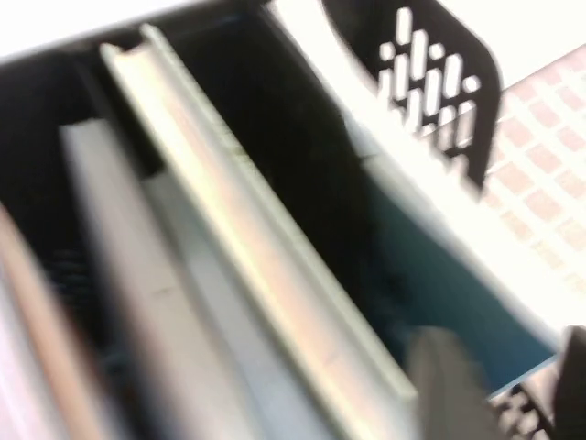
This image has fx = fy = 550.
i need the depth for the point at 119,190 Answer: Along the camera's viewing axis, the point at 119,190 is 21.5 centimetres out.
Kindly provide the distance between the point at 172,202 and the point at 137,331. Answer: The estimated distance from the point at 137,331 to the point at 172,202 is 5.1 centimetres.
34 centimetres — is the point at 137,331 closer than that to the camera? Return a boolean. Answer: true
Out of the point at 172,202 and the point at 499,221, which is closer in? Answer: When the point at 172,202 and the point at 499,221 are compared by distance to the camera, the closer is the point at 172,202.
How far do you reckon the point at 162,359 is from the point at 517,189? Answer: In the real scene, the point at 162,359 and the point at 517,189 are separated by 50.7 centimetres, point to point.
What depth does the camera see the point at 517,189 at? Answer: Measured from the camera, the point at 517,189 is 59.4 centimetres away.
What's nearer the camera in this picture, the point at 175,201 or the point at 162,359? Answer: In this photo, of the point at 175,201 and the point at 162,359, the one closer to the camera is the point at 162,359.
